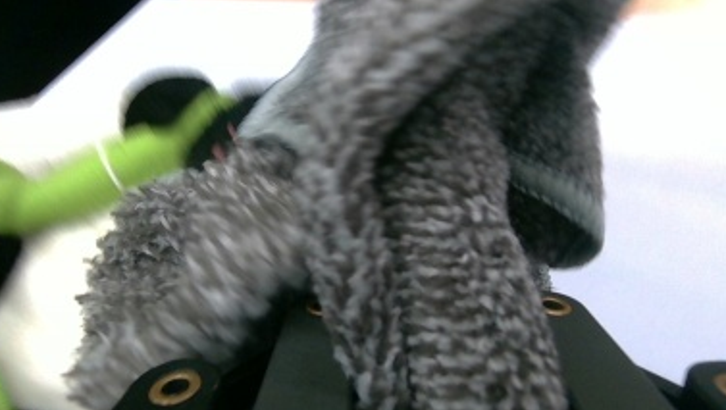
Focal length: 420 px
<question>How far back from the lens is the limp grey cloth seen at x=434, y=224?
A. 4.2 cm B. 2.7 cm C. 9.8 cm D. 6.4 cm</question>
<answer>D</answer>
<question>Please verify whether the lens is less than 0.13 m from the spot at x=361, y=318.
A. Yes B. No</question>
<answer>A</answer>
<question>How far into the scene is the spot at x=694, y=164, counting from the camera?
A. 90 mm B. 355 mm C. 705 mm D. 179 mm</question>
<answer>D</answer>
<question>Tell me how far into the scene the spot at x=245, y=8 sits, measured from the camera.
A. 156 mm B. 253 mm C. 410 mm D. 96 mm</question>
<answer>C</answer>
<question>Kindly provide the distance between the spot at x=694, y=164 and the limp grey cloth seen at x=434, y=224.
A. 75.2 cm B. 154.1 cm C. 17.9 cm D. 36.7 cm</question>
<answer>C</answer>
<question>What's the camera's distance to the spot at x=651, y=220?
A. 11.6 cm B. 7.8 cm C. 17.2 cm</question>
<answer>C</answer>
